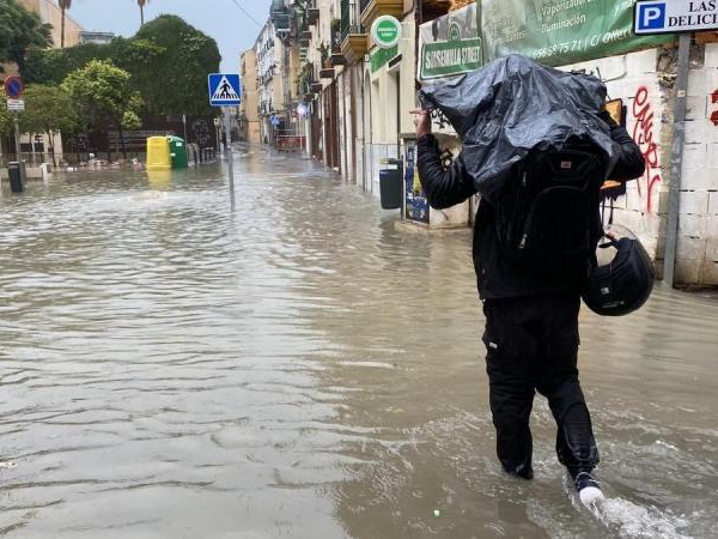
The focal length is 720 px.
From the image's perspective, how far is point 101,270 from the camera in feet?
28.2

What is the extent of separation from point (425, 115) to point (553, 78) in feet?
1.78

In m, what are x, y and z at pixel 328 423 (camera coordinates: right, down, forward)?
(-0.16, 0.83, 3.92)

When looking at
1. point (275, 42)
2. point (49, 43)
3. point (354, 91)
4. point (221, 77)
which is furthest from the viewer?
point (275, 42)

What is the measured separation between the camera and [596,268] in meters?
2.85

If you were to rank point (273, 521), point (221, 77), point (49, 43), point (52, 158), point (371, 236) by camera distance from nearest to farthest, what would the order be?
point (273, 521)
point (371, 236)
point (221, 77)
point (52, 158)
point (49, 43)

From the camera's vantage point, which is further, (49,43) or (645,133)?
(49,43)

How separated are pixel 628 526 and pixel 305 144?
52.2 meters

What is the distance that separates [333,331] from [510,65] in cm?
328

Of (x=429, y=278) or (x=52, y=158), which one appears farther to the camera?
(x=52, y=158)

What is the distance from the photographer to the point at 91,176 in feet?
93.2

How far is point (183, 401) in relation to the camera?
14.0ft

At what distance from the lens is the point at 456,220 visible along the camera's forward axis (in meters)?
11.0

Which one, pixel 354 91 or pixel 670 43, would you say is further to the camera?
pixel 354 91

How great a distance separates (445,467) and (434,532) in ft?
1.82

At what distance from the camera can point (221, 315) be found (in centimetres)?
632

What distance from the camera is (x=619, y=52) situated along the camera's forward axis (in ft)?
23.9

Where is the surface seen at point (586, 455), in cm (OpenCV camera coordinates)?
(91, 74, 286)

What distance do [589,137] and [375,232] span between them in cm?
873

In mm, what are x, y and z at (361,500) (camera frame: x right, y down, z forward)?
(13, 983, 3085)

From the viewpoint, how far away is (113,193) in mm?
20034

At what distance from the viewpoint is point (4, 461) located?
3.52 meters

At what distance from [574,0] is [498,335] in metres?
6.32
